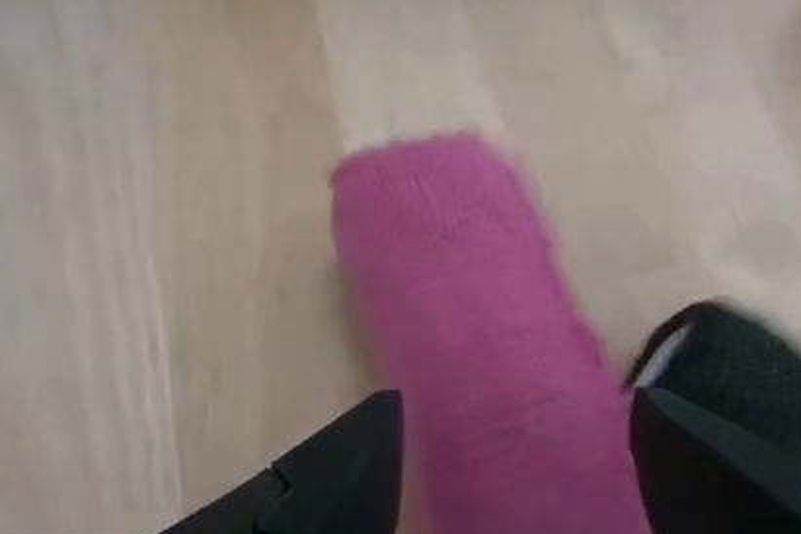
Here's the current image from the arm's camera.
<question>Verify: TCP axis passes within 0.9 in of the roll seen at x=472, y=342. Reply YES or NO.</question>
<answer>YES</answer>
